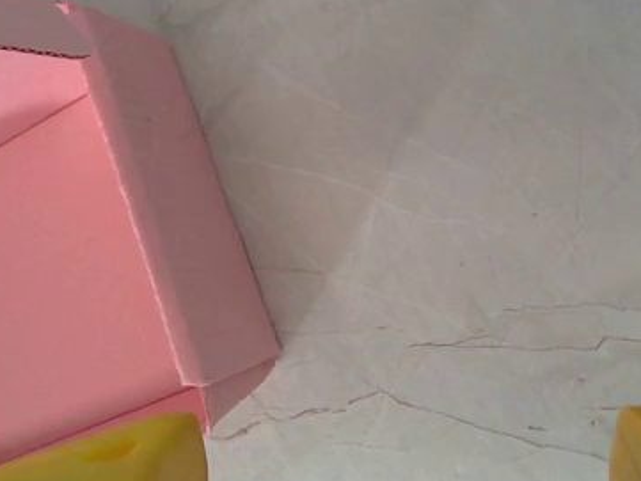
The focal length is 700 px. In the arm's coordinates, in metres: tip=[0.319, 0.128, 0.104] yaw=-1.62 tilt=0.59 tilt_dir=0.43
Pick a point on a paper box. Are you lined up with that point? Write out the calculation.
Paper box: at (45, 283)
Where the gripper would land: (511, 342)
Offset right in the image: about -0.153 m
Offset up in the image: about 0.014 m
Image right, in the arm's axes = (cos(yaw), sin(yaw)) = (cos(-1.62), sin(-1.62)) = (-0.049, -0.999)
Image up, in the arm's axes = (-sin(yaw), cos(yaw)) = (0.999, -0.049)
Move = offset right * image right + offset up * image up = -0.153 * (-0.049, -0.999) + 0.014 * (0.999, -0.049) = (0.021, 0.152) m
New position = tip + move = (0.319, 0.128) + (0.021, 0.152) = (0.340, 0.280) m
Length of the move = sqrt(0.021^2 + 0.152^2) = 0.153 m
Lined up (within 0.02 m)? 0.153 >= 0.02, so no
